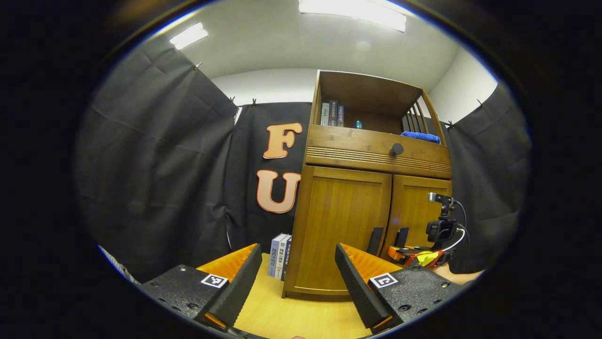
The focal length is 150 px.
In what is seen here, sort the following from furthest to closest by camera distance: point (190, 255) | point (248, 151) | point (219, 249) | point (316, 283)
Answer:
point (248, 151), point (219, 249), point (190, 255), point (316, 283)

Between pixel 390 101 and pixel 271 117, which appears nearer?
pixel 390 101

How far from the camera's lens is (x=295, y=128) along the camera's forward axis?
3.730 ft

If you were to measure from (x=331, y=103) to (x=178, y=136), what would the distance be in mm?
826

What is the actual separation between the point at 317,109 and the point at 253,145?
70.1 centimetres

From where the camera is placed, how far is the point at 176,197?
1.841 ft

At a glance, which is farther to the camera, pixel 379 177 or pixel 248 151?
pixel 248 151

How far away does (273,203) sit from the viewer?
1.044 meters

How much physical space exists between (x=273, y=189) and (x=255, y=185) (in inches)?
5.97

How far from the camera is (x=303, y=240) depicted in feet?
1.327

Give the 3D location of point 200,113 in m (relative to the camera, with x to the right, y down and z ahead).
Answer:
(-0.573, -0.378, 0.672)

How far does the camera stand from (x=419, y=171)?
1.281 ft

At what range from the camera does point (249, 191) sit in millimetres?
1081

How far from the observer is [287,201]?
1.033m

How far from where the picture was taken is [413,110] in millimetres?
683

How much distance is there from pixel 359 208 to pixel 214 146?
0.974 meters

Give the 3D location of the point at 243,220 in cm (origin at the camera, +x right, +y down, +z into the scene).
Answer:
(-42.0, 41.4, 102.3)

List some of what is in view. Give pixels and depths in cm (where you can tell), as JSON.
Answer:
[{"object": "blue cloth", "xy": [422, 136], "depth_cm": 43.3}, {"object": "round black knob", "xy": [396, 149], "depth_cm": 38.8}, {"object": "wooden double-door shoe cabinet", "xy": [348, 226], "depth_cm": 40.1}, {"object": "wooden floor", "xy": [301, 320]}]
